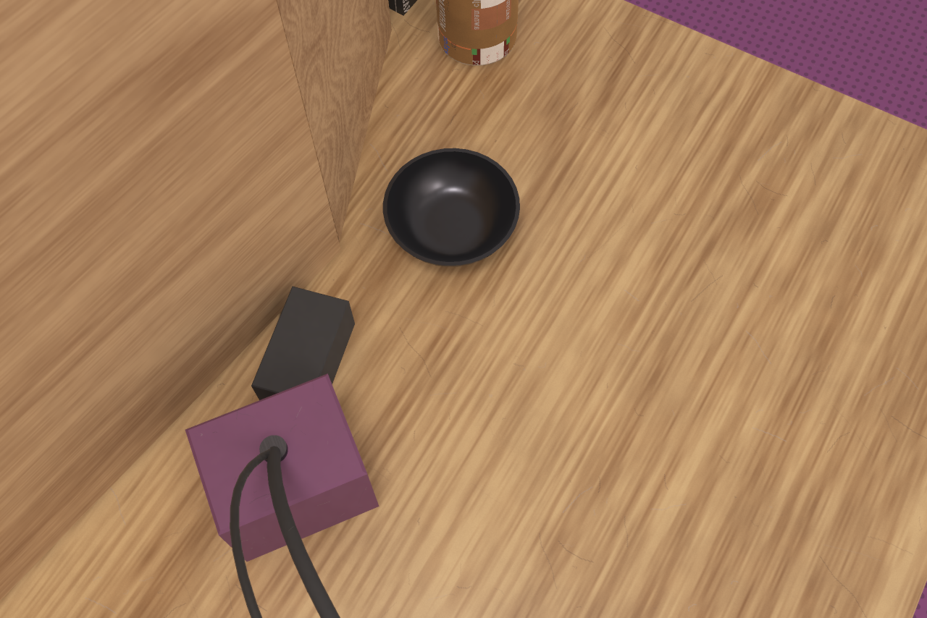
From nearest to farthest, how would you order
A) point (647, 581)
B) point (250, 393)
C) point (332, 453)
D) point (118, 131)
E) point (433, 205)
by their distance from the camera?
point (118, 131) < point (332, 453) < point (647, 581) < point (250, 393) < point (433, 205)

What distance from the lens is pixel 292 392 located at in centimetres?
60.7

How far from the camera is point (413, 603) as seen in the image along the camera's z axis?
2.067 feet

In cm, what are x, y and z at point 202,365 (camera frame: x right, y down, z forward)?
(-17.7, 3.8, 66.7)

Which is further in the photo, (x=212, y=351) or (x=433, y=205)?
(x=433, y=205)

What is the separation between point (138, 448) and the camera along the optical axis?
663mm

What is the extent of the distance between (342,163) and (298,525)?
262 millimetres

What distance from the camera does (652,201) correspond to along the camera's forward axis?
757 millimetres

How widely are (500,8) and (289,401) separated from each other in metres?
0.354

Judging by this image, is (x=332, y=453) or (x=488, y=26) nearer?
(x=332, y=453)

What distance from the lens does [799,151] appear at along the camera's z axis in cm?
77.5

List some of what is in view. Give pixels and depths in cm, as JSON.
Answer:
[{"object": "box", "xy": [304, 342], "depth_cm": 66.7}]

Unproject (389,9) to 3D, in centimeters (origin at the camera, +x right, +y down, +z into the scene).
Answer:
(-6.3, -25.6, 84.3)

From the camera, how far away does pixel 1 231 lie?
1.444ft

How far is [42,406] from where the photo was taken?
21.41 inches

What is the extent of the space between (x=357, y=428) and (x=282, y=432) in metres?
0.093

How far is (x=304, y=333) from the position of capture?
67.0 centimetres

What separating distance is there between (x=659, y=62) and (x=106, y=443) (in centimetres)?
52.1
